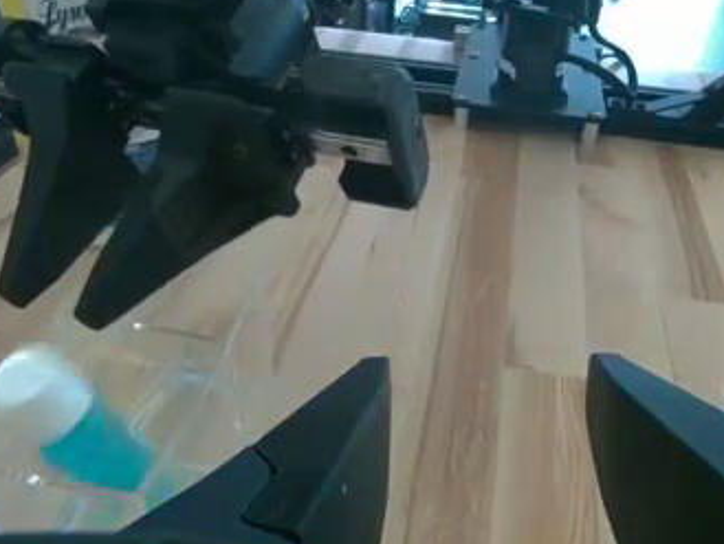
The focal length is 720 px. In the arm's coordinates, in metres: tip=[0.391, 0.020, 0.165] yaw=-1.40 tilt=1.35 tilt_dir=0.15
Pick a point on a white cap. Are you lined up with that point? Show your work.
White cap: pixel (38, 390)
Going straight down, the gripper lands: below the picture
Error right in the picture ≈ -0.122 m
Error up in the picture ≈ 0.073 m
Picture right, in the arm's axes = (cos(yaw), sin(yaw)) = (cos(-1.40), sin(-1.40)) = (0.170, -0.985)
Picture up, in the arm's axes = (-sin(yaw), cos(yaw)) = (0.985, 0.170)
Move = error right × picture right + error up × picture up = -0.122 × (0.170, -0.985) + 0.073 × (0.985, 0.170) = (0.051, 0.133) m
Target = tip + move = (0.391, 0.020) + (0.051, 0.133) = (0.442, 0.153) m
Length of the move = √(0.051² + 0.133²) = 0.142 m
Lined up (within 0.02 m)? 0.142 ≥ 0.02, so no
